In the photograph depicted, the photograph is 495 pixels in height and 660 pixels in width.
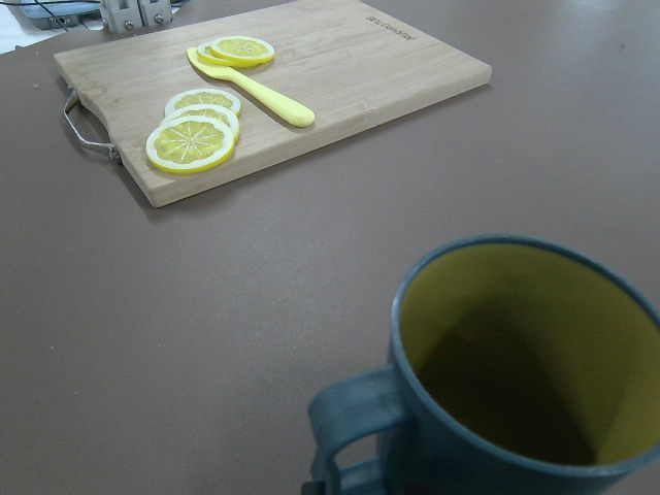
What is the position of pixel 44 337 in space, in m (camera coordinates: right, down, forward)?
(-0.147, 0.045, 0.246)

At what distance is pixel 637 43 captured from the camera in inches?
20.88

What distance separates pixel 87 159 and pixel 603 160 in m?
0.39

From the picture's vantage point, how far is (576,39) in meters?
0.53

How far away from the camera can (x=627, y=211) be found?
328 millimetres

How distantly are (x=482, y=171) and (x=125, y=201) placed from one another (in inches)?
9.99

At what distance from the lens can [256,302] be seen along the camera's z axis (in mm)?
266

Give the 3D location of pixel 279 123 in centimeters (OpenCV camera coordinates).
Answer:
(-3.8, -9.6, 36.2)

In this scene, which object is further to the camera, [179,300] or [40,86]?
[40,86]

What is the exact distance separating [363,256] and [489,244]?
12.7cm

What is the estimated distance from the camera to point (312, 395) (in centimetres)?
22.8

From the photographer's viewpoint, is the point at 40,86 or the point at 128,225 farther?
the point at 40,86

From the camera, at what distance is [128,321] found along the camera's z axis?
0.837 feet

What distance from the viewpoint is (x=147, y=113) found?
368 millimetres

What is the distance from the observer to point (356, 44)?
1.527ft

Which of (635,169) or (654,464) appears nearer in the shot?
(654,464)

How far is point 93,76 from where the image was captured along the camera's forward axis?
40.8 centimetres

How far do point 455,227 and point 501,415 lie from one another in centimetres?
13.4

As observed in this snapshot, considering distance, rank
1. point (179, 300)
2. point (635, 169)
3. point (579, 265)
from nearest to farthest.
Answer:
1. point (579, 265)
2. point (179, 300)
3. point (635, 169)

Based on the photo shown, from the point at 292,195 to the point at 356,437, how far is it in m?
0.22

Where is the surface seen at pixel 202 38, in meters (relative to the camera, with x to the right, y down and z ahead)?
(-0.125, -0.207, 0.468)

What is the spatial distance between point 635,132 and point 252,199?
32.5 cm

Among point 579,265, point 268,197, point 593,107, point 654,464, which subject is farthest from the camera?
point 593,107
